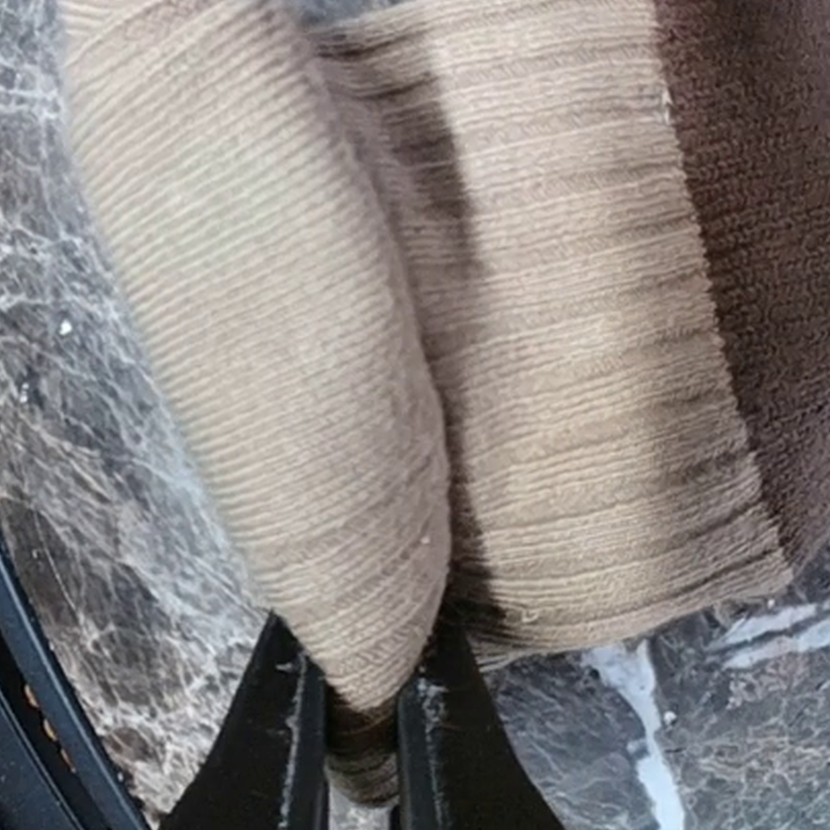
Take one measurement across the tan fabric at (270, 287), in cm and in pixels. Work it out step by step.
Real span ≈ 2.4 cm
Endpoints: (141, 337), (392, 241)
Apparent span = √((392 - 141)² + (337 - 241)²) = 269 px
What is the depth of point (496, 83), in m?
0.069
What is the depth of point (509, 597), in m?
0.076
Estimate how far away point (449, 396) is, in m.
0.074
